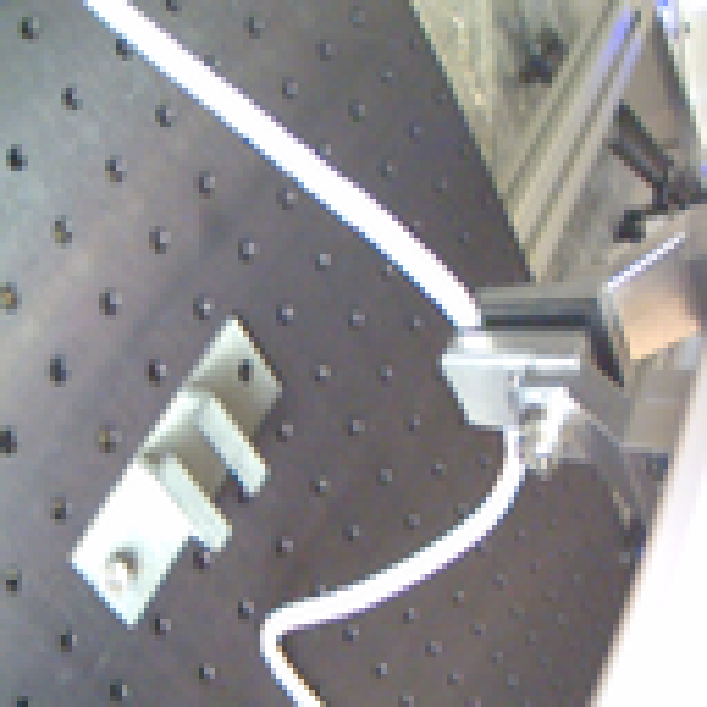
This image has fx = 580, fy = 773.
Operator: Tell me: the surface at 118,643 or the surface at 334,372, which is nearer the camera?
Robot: It's the surface at 118,643.
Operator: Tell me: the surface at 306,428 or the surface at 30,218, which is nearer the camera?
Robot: It's the surface at 30,218.
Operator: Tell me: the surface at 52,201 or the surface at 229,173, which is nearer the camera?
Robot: It's the surface at 52,201.
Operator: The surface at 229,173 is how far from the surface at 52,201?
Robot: I get 6.8 centimeters.
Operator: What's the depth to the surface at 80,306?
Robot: About 18.2 centimeters from the camera.
